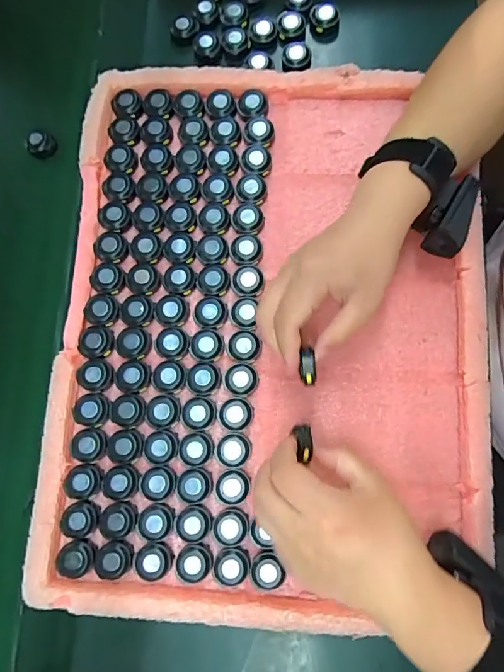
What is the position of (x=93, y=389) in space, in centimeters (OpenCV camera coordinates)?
(-13.6, 5.0, 37.5)

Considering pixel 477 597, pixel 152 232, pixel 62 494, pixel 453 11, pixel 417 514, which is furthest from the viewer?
pixel 453 11

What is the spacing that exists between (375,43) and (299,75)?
174 mm

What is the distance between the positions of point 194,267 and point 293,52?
0.254 m

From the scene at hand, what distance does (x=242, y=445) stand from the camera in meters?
0.347

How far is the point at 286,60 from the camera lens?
0.446 meters

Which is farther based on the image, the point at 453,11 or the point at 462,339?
the point at 453,11

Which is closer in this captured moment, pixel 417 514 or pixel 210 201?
pixel 417 514

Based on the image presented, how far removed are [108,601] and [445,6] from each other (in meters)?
0.710

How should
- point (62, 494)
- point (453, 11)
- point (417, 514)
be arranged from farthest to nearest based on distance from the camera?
point (453, 11) → point (62, 494) → point (417, 514)

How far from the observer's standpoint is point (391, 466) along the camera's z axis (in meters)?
0.336

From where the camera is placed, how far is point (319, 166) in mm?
411

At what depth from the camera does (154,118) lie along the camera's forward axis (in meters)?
0.434

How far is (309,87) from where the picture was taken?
0.422 m

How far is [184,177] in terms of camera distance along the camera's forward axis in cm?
41.5

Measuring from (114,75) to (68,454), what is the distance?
375 mm

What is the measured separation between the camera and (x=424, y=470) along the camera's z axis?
33.2 centimetres

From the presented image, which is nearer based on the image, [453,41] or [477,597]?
[477,597]

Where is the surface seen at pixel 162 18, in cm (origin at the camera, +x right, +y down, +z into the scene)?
(-9.8, -35.9, 50.3)

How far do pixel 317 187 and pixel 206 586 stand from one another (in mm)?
373

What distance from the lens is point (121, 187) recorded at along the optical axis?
416mm

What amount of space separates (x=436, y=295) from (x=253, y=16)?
367 mm

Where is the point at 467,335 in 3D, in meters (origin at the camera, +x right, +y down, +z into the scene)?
(0.188, 0.001, 0.339)
